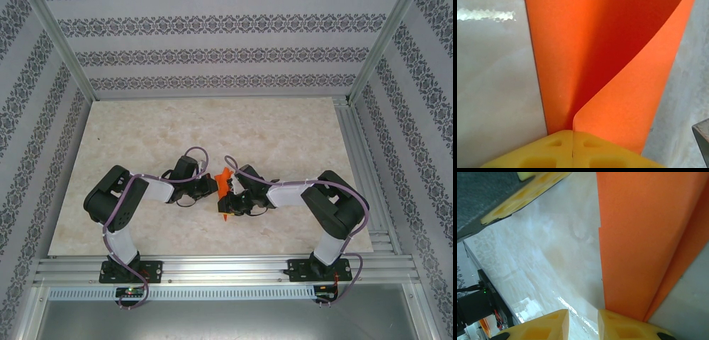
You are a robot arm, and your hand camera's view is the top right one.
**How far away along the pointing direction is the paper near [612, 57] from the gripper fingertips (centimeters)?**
1.0cm.

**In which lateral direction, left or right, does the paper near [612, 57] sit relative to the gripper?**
Right.

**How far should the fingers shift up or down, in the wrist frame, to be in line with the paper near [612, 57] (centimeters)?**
Up: 3.1cm.

